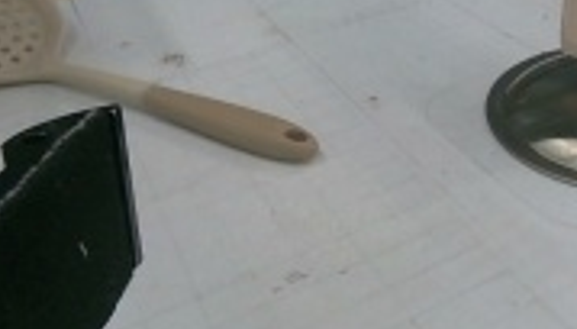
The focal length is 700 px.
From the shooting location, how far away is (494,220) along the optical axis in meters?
0.319

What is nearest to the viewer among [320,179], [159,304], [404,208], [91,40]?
[159,304]

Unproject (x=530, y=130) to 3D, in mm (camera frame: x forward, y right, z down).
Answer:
(363, 130, -18)

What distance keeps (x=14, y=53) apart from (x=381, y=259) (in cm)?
33.0

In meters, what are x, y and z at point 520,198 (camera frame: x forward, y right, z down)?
(0.328, 0.112, 0.017)

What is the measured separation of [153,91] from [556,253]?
256 mm

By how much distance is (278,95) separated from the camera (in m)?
0.441

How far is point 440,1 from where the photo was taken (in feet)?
1.705

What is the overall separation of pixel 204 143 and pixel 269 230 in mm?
89

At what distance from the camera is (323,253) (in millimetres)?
323

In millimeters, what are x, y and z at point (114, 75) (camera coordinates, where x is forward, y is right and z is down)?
(466, -109, -58)

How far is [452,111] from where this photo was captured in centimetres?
39.8

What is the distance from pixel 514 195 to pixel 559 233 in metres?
0.032

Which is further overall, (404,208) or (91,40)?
(91,40)

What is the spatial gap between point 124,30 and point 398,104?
0.246 metres

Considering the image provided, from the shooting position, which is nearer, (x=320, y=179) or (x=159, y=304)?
(x=159, y=304)

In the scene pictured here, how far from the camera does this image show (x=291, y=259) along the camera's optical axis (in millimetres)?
322

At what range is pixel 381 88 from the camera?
430mm

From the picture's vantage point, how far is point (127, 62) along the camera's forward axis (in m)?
0.507

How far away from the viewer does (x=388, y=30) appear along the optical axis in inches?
19.34

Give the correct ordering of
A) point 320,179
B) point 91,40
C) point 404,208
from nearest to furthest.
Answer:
point 404,208 < point 320,179 < point 91,40

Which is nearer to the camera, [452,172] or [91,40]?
[452,172]

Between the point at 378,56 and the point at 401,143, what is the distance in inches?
4.12
